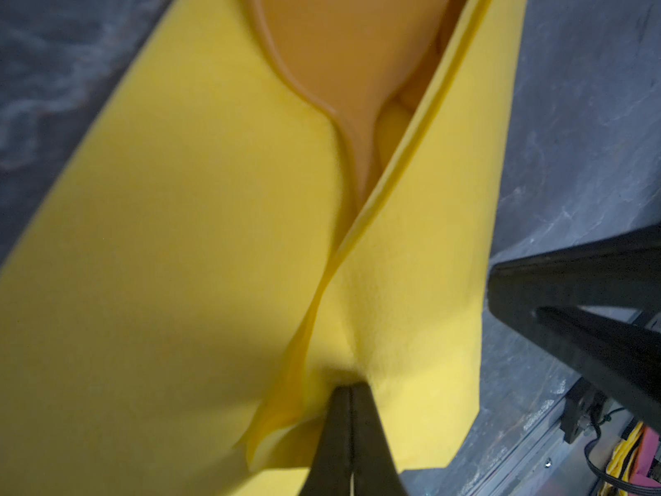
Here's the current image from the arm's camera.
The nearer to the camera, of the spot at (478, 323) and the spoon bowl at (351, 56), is the spoon bowl at (351, 56).
